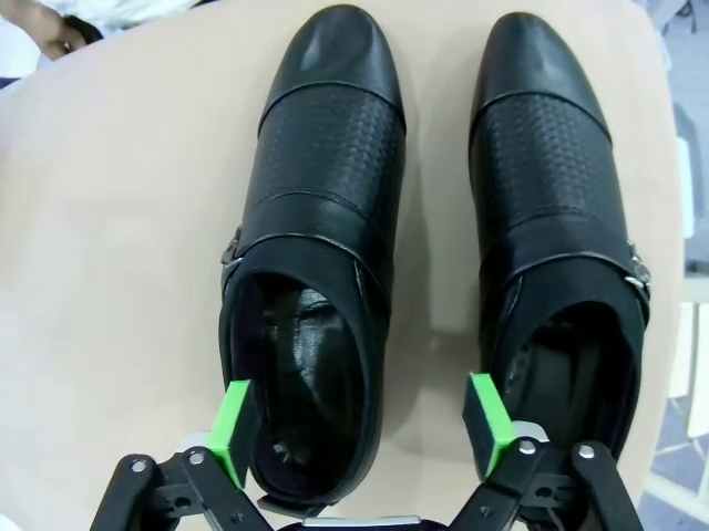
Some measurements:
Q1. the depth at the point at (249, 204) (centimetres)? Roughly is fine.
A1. 17

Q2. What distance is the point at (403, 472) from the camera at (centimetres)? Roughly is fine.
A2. 24

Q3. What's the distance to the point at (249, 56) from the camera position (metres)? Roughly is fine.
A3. 0.24

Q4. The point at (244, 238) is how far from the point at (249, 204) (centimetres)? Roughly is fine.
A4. 3

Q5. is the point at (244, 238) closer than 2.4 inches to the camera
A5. No

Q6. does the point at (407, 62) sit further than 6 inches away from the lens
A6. Yes

